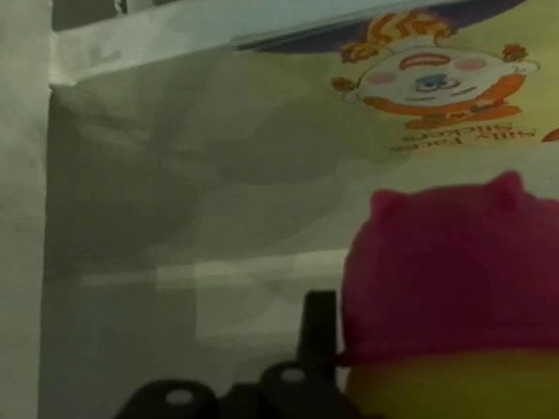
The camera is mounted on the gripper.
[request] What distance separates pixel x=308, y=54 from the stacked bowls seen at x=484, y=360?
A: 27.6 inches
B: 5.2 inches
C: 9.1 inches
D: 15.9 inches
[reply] B: 5.2 inches
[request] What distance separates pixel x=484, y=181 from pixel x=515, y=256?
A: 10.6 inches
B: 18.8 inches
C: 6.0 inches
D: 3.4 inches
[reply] A: 10.6 inches
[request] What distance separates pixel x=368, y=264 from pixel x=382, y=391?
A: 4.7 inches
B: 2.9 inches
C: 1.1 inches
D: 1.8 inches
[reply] C: 1.1 inches
